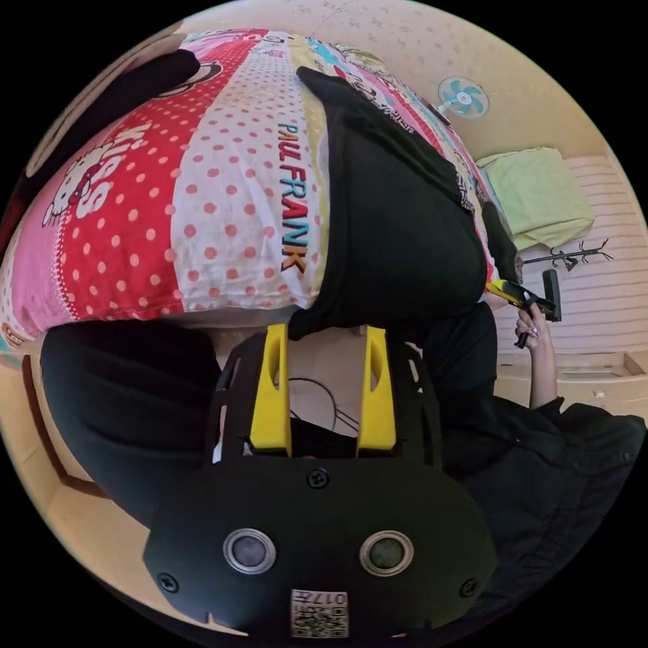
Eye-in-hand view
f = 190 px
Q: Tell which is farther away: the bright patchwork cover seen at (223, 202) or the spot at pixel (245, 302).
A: spot at pixel (245, 302)
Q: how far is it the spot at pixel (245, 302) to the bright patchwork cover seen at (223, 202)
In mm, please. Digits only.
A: 93
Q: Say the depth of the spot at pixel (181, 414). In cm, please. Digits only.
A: 12.9
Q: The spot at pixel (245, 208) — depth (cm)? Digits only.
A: 12.8
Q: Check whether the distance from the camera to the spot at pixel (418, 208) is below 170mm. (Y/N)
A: N
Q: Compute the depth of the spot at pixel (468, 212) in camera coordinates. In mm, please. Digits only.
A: 422
